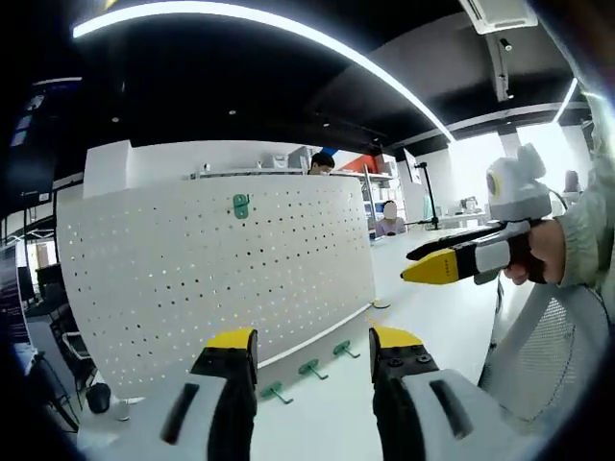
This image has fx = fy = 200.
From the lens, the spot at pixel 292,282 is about 0.401m away.
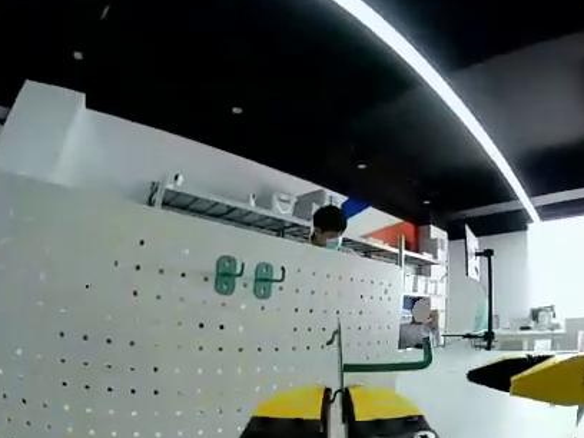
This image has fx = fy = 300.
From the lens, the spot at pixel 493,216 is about 4.685m away.
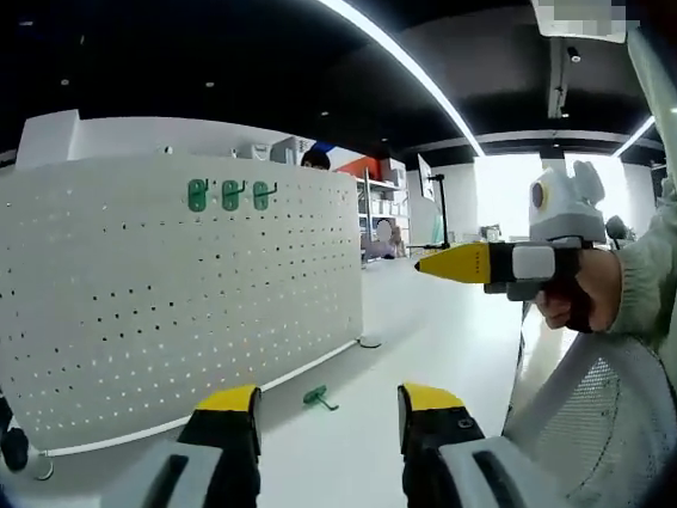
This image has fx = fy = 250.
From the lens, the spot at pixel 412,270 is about 1.501m away.
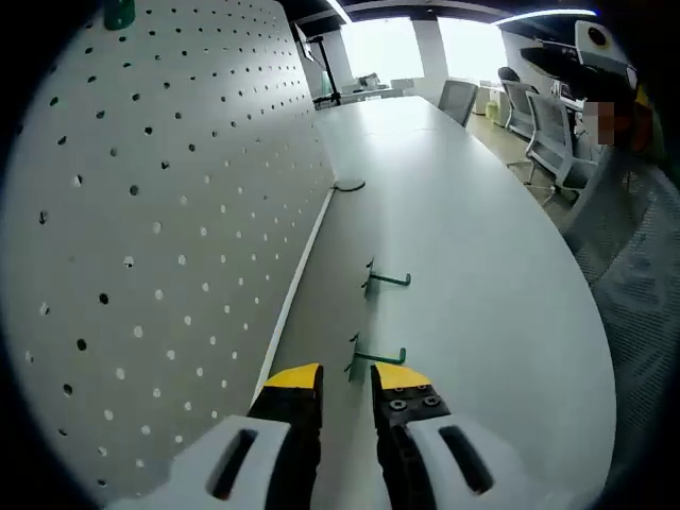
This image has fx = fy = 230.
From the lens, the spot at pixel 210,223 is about 0.131m away.
